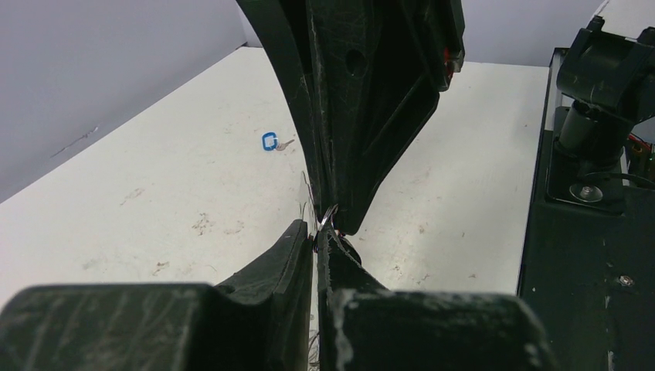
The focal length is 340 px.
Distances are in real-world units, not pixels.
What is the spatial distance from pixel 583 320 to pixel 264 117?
1.666 ft

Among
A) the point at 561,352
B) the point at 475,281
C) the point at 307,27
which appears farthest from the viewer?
the point at 475,281

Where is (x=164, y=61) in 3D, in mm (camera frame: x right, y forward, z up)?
(-359, 740, 286)

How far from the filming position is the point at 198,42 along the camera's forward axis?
2.623 ft

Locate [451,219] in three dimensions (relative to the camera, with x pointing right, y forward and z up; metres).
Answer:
(0.140, 0.371, -0.033)

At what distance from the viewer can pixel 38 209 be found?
19.21 inches

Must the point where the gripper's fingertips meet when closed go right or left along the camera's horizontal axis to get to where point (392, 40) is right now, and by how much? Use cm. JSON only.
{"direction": "right", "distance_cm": 2.9}

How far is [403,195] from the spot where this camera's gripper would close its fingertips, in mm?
275

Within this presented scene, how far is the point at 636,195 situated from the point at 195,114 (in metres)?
0.663

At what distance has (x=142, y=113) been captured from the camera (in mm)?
669

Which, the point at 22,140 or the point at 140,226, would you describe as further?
the point at 22,140

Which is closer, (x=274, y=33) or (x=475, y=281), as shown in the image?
(x=274, y=33)

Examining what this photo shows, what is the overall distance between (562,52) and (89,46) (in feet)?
2.802

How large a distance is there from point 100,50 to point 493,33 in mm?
746

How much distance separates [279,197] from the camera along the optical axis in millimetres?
435

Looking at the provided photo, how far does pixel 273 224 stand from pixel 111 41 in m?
0.529

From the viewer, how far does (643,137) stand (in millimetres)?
420

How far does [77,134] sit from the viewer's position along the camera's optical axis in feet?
2.054

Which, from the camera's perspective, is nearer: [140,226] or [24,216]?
[140,226]

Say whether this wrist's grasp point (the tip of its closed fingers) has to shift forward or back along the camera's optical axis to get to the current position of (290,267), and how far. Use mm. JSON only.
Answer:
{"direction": "back", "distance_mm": 59}

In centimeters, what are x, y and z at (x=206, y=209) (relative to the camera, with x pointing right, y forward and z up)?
(-15.6, 43.6, -2.6)

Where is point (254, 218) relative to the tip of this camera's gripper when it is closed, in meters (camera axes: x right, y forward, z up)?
(-0.083, 0.264, -0.019)

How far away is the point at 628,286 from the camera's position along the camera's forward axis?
287 mm

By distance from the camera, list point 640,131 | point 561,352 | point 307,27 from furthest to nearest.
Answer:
point 640,131 > point 561,352 > point 307,27

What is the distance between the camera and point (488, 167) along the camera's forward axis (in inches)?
16.58

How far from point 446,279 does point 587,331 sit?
11.3 centimetres

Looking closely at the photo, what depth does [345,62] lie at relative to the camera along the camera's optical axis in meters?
0.113
